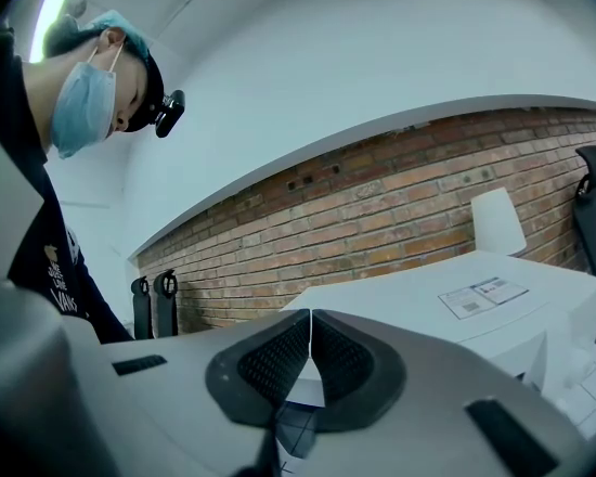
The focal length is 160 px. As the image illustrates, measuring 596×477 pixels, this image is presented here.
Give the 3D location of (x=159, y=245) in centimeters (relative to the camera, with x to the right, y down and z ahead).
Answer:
(-124.9, 7.6, 124.7)

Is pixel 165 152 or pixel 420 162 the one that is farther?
pixel 165 152

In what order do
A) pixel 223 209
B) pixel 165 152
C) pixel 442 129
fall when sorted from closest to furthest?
pixel 442 129 < pixel 223 209 < pixel 165 152

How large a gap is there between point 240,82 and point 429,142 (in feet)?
3.012

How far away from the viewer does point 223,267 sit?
85.6 centimetres

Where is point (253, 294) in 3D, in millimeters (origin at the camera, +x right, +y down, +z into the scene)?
(-221, 274, 773)

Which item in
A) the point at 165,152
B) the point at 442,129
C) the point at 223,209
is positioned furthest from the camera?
the point at 165,152

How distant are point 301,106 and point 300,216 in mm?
414

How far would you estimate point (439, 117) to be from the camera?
362 millimetres

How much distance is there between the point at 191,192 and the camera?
75.6 cm

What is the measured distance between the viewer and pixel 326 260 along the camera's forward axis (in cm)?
61.1

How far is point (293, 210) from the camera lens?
2.184ft

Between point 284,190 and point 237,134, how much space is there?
31.9 centimetres

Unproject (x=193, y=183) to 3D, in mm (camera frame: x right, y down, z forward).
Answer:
(-545, -277, 747)

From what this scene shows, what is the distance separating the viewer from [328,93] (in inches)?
17.23

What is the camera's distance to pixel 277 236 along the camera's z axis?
70.0 cm

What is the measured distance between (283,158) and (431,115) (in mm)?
535

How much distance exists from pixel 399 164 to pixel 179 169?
1.133m

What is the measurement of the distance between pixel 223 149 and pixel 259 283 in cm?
63.8

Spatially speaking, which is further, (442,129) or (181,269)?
(181,269)

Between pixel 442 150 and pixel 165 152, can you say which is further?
pixel 165 152

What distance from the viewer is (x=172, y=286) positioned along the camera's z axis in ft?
3.212

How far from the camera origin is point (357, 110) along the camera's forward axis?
40.4cm
